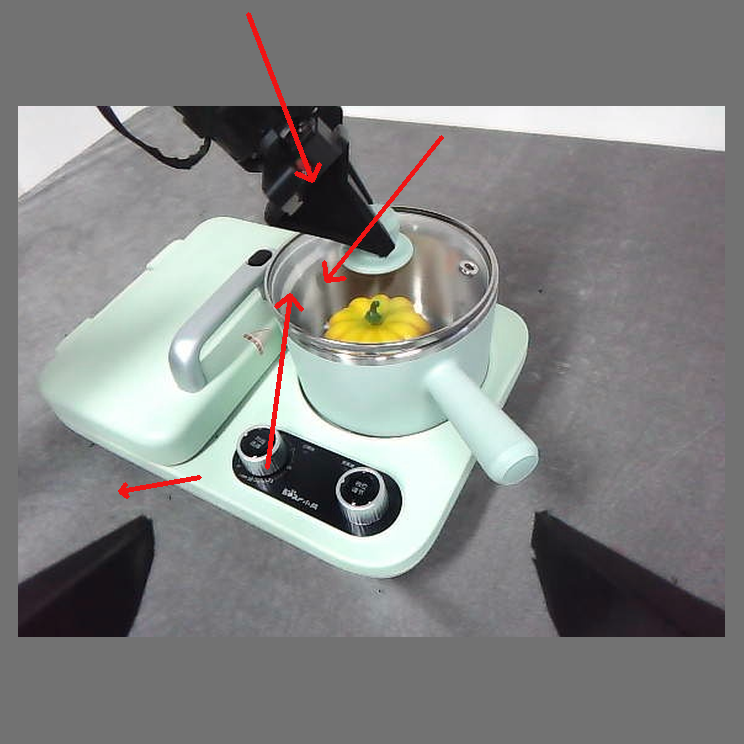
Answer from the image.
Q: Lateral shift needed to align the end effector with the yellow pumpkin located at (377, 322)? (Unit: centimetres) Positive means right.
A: 2.5
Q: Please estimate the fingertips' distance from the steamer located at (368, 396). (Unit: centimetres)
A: 24.7
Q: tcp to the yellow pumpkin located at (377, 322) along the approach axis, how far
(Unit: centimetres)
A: 28.4
